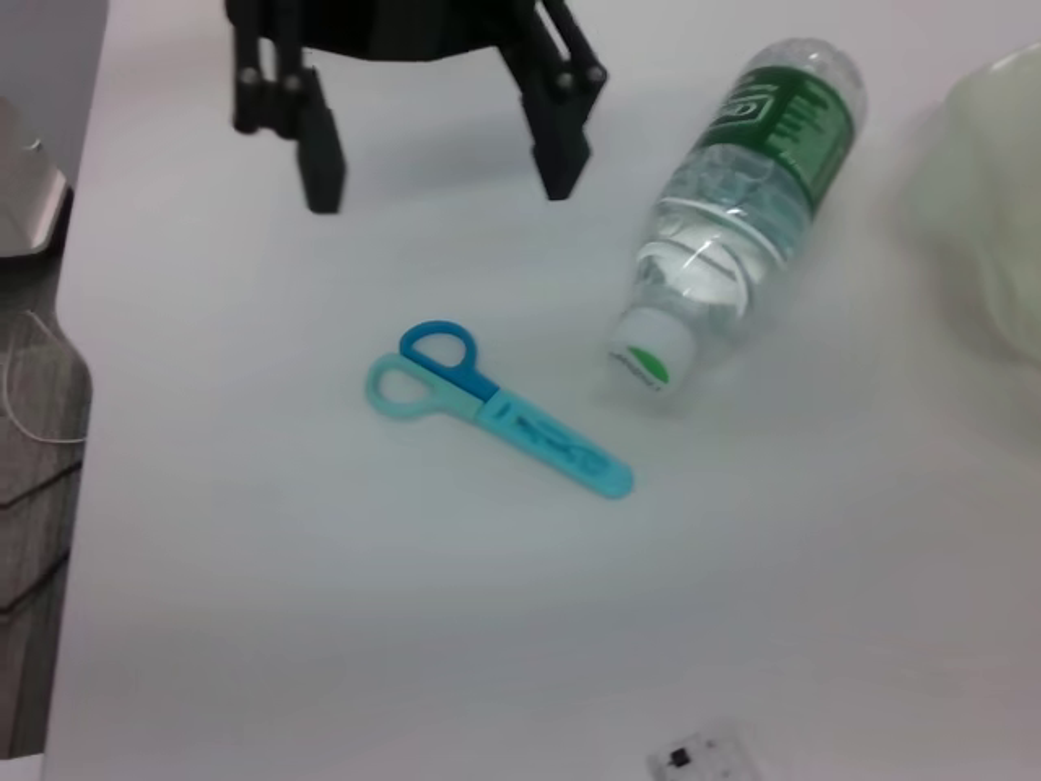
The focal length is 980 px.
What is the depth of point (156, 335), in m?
0.447
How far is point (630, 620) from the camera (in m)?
0.340
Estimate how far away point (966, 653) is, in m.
0.321
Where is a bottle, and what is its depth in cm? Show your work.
Position in the image: (732, 215)
Opposite edges: (623, 381), (841, 53)
Span in pixels = √((841 − 623)² + (381 − 53)²) = 394 px
Real span ≈ 16.8 cm
Depth = focal length × real span ÷ span in pixels = 980 × 16.8 ÷ 394 = 41.8 cm
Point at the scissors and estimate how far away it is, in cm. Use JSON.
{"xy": [464, 394], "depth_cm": 39.9}
